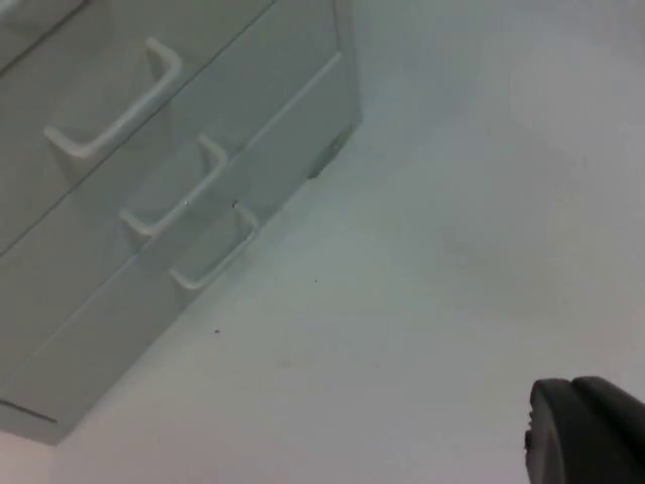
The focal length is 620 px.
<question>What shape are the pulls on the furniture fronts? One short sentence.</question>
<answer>They're U-shaped bars with rounded corners.</answer>
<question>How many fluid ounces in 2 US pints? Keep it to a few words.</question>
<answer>32 US fluid ounces</answer>
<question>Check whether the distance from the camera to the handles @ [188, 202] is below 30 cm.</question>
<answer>No.</answer>
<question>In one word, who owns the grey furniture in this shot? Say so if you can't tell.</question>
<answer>Unknown</answer>
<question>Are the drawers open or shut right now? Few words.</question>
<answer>All look shut</answer>
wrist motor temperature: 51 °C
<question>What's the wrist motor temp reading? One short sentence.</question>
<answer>The wrist motor is reading 51 °C.</answer>
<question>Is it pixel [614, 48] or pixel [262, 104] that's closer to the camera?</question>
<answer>Pixel [262, 104].</answer>
